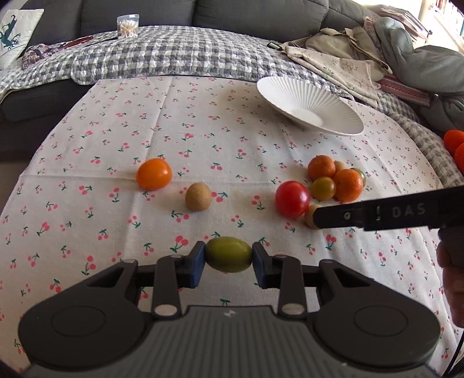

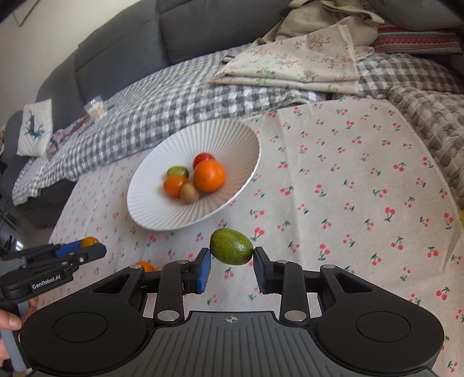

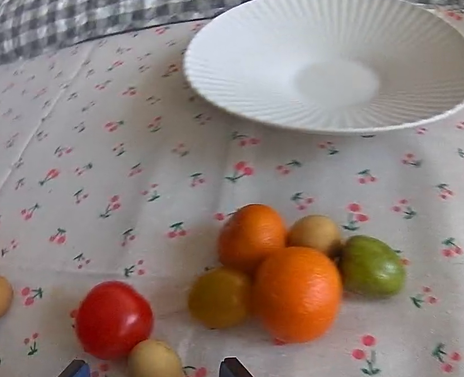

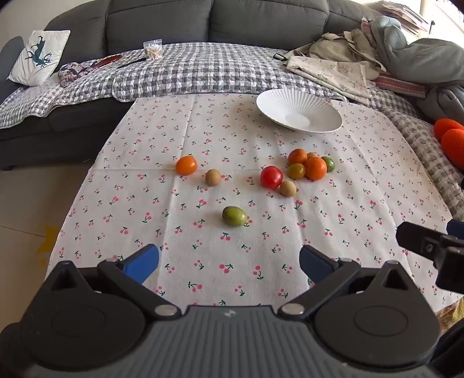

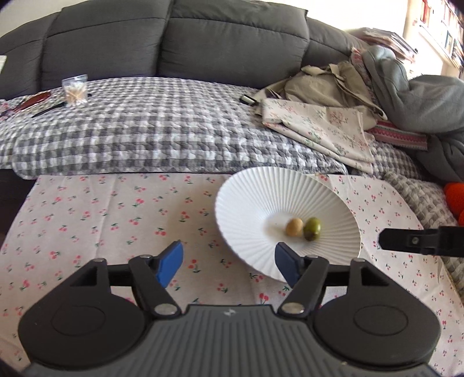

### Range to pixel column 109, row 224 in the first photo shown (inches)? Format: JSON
{"answer_in": 7.2}

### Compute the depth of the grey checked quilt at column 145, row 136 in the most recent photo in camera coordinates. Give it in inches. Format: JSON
{"answer_in": 14.0}

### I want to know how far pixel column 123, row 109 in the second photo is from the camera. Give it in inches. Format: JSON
{"answer_in": 21.0}

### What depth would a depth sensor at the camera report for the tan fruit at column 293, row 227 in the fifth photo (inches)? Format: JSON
{"answer_in": 11.6}

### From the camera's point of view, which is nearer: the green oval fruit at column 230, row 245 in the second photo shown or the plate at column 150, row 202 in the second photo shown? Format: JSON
{"answer": "green oval fruit"}

